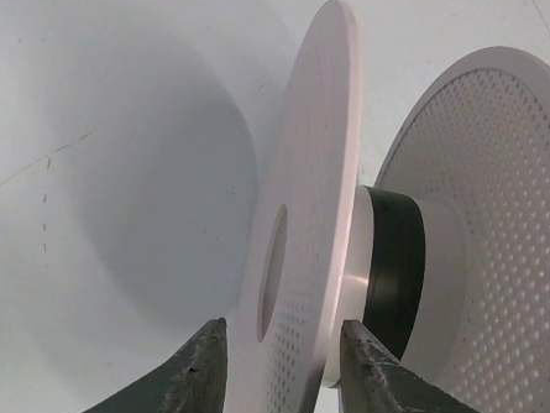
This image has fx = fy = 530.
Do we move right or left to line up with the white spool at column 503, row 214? Right, as far as I can tell.
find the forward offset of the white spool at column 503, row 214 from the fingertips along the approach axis Around 3.1 centimetres forward.
